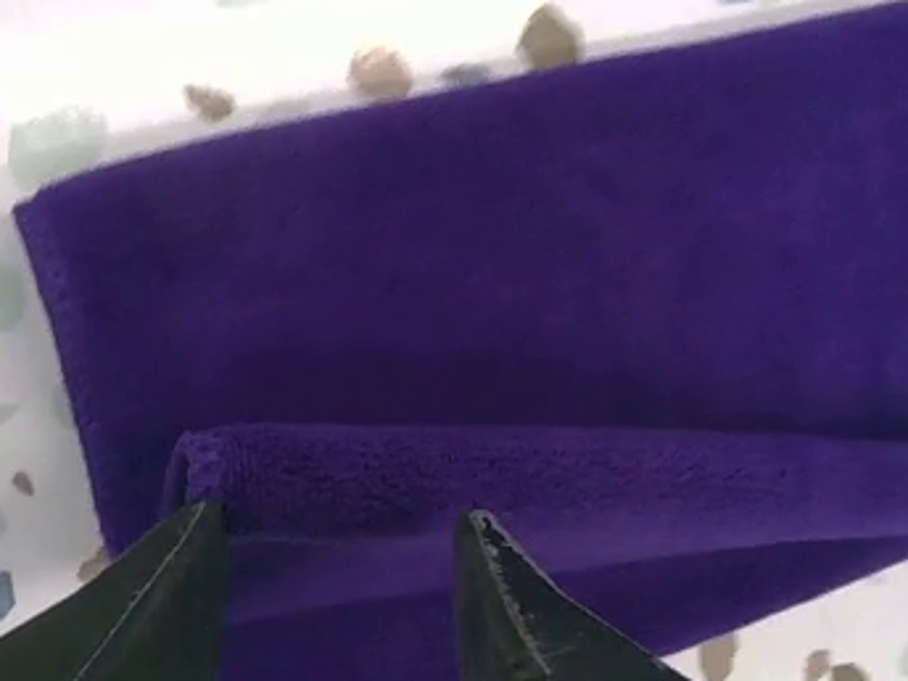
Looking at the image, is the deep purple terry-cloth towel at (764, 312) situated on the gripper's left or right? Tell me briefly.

Should be right.

